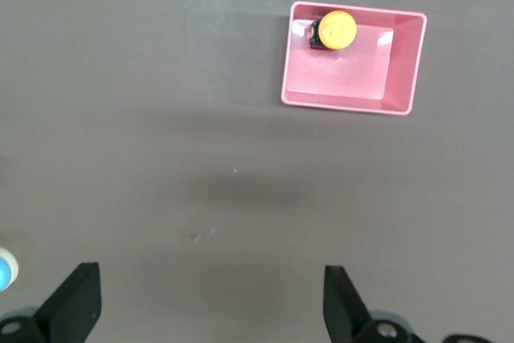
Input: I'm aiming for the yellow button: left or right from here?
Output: right
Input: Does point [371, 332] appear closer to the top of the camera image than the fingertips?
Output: no
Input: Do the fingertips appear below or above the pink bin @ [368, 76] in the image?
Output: below
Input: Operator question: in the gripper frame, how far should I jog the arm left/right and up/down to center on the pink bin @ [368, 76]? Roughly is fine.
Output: 174 millimeters right, 98 millimeters up
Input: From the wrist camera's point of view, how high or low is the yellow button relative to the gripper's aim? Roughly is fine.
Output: 145 millimeters up
